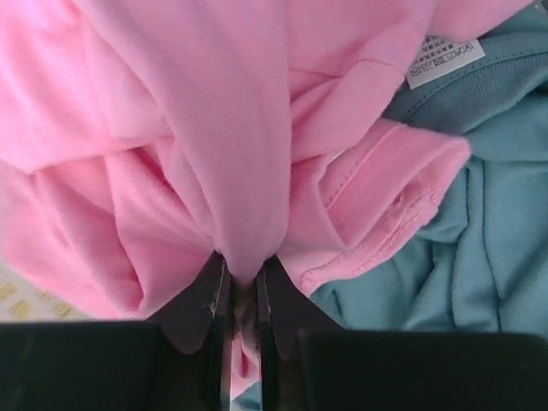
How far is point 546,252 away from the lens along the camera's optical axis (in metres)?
0.15

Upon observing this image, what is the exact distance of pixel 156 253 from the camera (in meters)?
0.14

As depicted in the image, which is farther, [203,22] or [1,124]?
[1,124]

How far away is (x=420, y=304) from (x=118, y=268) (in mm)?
117

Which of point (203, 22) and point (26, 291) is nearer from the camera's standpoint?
point (203, 22)

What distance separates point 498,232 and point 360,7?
87 millimetres

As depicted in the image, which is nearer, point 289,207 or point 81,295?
point 289,207

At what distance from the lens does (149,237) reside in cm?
13.7

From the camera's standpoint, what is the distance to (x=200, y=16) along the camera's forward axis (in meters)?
0.11

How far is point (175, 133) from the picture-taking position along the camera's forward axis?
0.365 feet

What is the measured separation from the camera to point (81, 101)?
0.13 metres

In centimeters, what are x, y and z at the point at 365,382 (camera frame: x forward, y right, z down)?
(3.5, 0.7, 1.4)

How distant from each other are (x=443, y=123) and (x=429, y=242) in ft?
0.18

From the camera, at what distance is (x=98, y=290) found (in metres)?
0.15

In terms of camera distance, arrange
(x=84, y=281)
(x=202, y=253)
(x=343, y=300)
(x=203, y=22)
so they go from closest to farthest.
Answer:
(x=203, y=22), (x=202, y=253), (x=84, y=281), (x=343, y=300)

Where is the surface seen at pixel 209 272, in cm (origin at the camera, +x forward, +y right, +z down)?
(11.2, -1.7, 1.7)

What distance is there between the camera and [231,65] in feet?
0.37

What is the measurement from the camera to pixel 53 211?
14.7 centimetres

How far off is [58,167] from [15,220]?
1.54 inches

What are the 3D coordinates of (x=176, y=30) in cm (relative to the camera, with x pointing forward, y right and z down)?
(11.2, -2.5, -4.5)

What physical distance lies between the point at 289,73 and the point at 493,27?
0.210 feet

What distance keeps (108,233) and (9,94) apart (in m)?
0.05

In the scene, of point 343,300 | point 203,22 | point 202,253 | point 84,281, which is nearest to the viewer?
point 203,22
